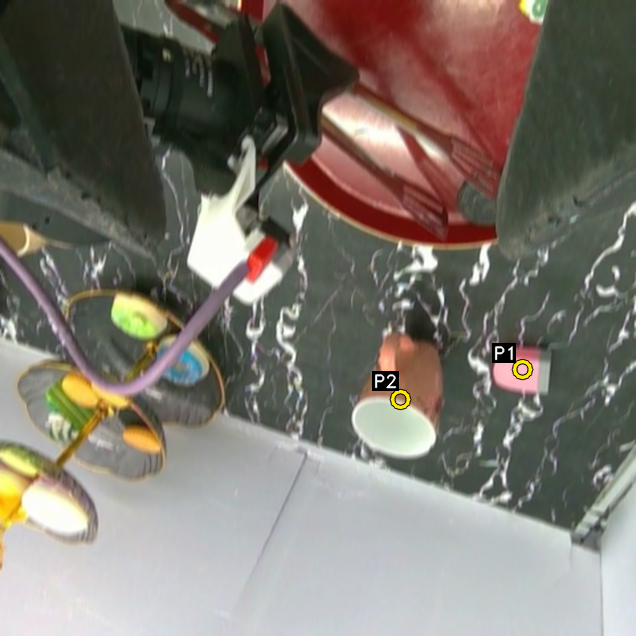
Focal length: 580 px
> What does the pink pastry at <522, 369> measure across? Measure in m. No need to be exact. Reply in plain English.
That'd be about 0.05 m.
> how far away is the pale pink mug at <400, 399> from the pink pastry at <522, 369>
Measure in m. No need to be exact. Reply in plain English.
Around 0.13 m.
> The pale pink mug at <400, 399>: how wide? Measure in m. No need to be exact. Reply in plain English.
0.08 m or so.
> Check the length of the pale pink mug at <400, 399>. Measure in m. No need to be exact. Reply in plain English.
My estimate is 0.12 m.
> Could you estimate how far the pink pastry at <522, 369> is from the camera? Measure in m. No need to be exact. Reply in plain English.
The camera is 0.55 m from the pink pastry at <522, 369>.
